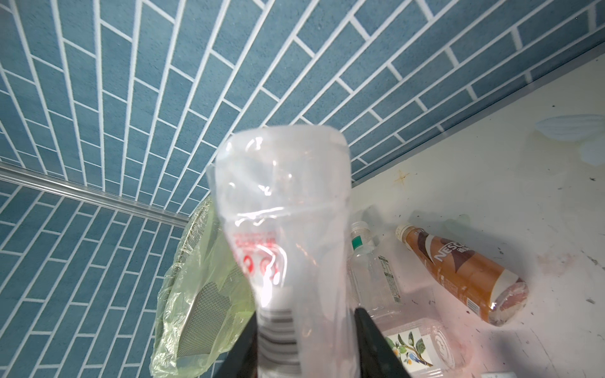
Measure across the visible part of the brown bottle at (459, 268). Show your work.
True span ≈ 5.5 cm
Edges: (445, 287), (473, 250)
Span in the image = sqrt((473 - 445)^2 + (287 - 250)^2) = 46 px
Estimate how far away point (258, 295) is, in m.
0.076
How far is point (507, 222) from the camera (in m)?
0.281
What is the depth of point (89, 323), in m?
0.571
